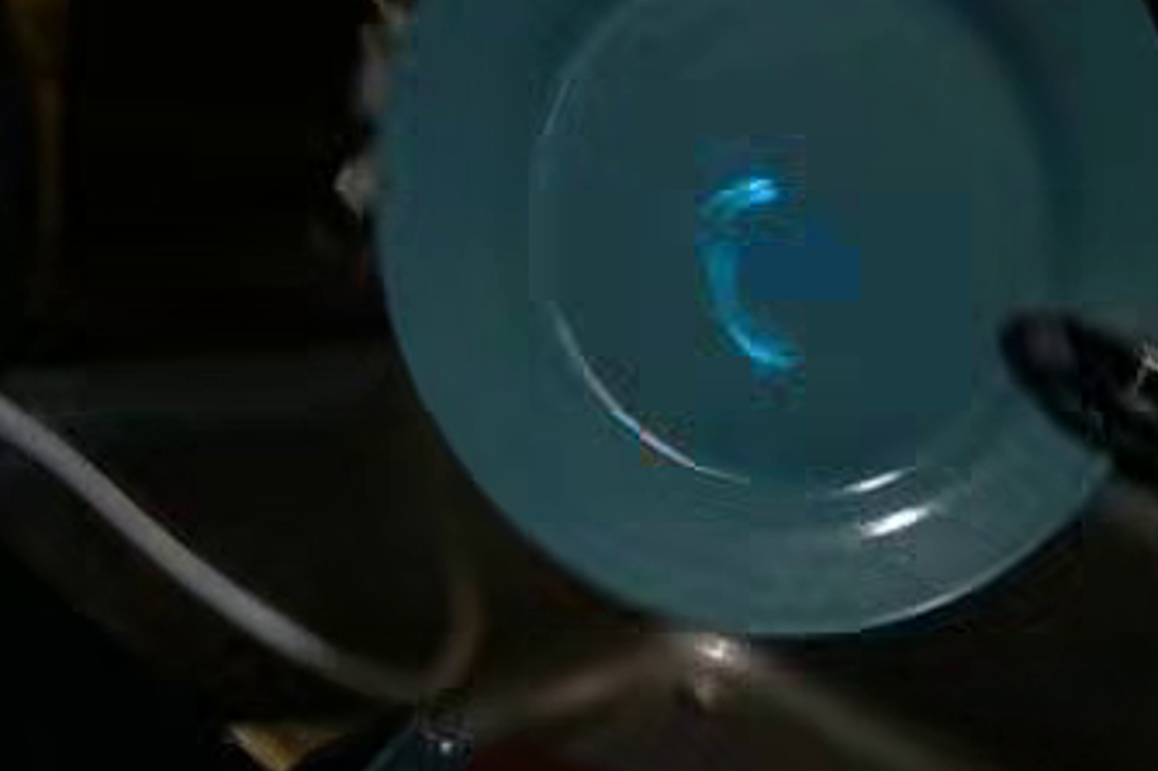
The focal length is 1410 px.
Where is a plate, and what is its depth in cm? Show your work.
Position in the image: (786, 84)
Endpoints: (412, 20), (1012, 314)
Span in the image = √((1012 − 412)² + (314 − 20)²) = 668 px
Real span ≈ 16.5 cm
Distance from the camera = focal length × real span ÷ span in the image = 1410 × 16.5 ÷ 668 = 34.8 cm
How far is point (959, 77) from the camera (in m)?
0.357
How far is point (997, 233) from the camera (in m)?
0.365
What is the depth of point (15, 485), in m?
0.468
